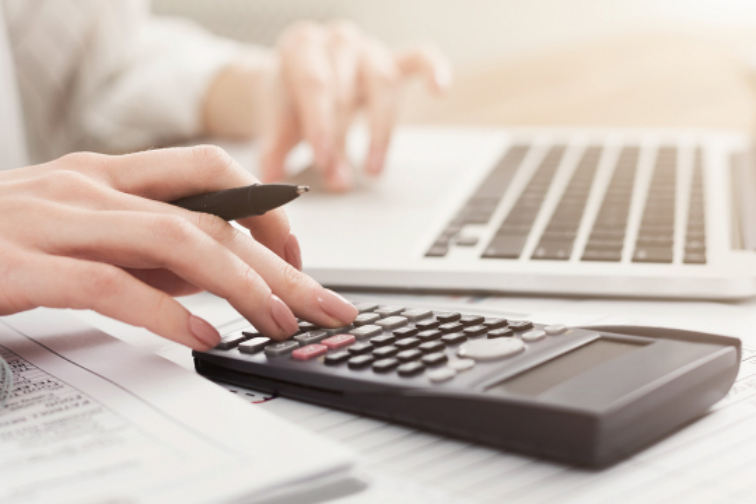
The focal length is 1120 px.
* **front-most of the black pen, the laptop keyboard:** black pen
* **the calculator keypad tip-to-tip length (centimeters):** 10
